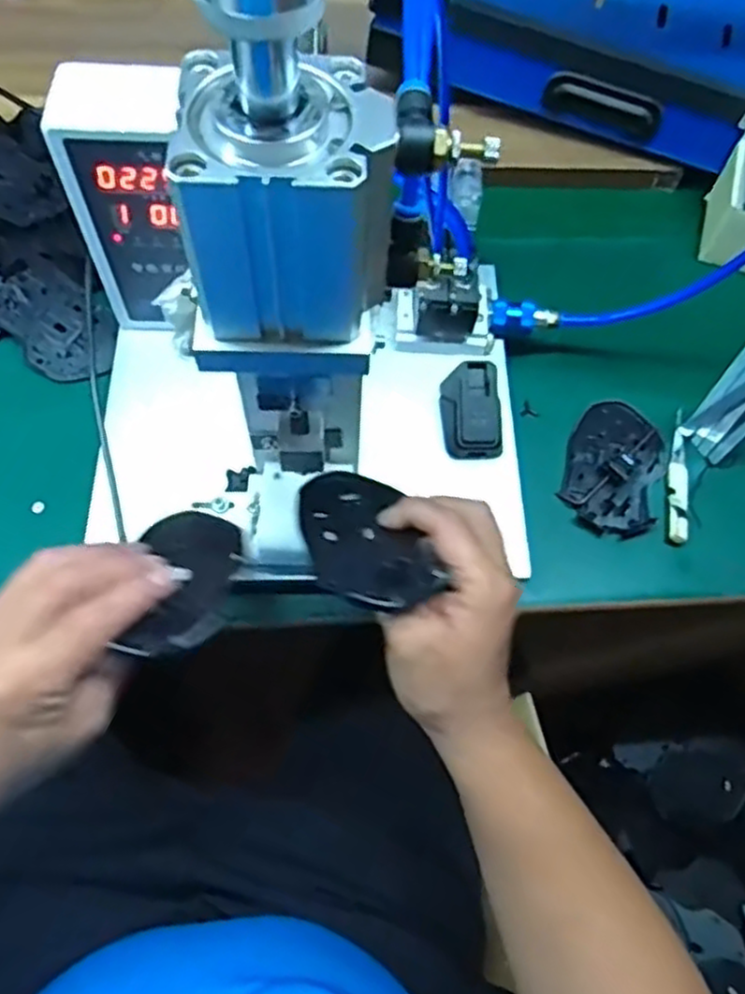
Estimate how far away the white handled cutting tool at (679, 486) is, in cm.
56.8
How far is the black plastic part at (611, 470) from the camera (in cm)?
56.6
